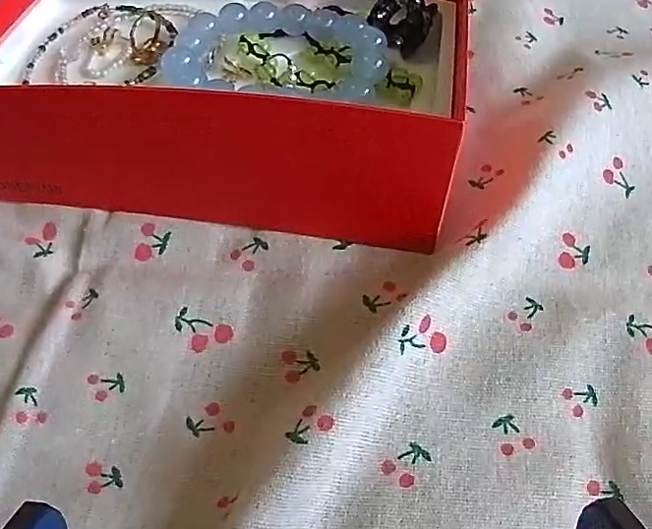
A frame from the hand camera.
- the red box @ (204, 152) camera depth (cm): 18
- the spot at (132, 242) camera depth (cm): 20
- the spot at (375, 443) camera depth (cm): 16
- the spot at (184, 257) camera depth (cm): 20
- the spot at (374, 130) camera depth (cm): 16
